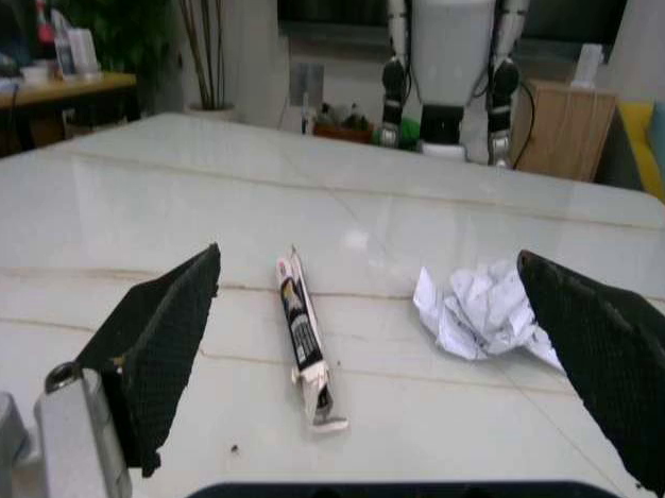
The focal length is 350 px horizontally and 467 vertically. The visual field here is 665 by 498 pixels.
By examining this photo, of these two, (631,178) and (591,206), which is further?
(631,178)

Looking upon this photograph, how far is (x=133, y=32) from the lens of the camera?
2285 millimetres

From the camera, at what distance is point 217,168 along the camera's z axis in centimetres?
71.0

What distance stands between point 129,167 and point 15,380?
467 millimetres

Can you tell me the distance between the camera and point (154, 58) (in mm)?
2512

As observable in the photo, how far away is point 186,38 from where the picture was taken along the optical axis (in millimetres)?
2605

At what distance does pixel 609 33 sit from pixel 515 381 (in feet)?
6.775

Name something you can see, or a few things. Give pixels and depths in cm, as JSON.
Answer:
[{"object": "crumpled paper", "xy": [486, 309], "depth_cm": 34.5}, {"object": "long wrapper", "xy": [305, 350], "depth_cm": 30.2}]

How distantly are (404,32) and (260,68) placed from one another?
1.828 meters

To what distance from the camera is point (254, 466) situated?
25.3 centimetres

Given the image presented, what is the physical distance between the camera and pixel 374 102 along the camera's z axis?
7.581 ft

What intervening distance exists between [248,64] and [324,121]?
0.779 m

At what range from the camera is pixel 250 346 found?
0.343 m

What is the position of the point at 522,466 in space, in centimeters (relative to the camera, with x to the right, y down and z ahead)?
(14.7, 12.7, 26.3)

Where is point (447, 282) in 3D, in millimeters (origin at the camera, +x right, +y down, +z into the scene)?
(149, 33, 442)

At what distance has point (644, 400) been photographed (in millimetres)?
72

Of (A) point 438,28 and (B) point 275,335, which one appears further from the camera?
(A) point 438,28

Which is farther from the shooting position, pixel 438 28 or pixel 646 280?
pixel 438 28
